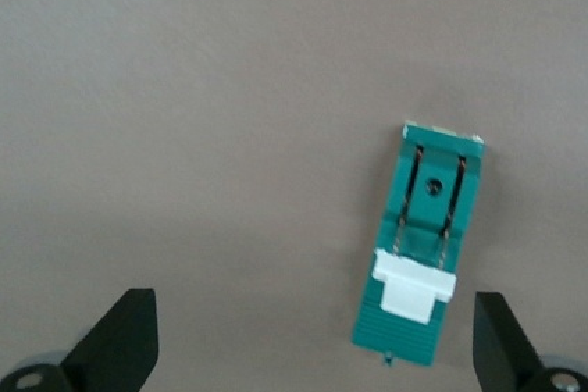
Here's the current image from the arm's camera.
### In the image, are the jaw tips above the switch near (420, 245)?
No

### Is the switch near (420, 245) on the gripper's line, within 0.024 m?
No

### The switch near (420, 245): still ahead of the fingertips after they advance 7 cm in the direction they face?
Yes

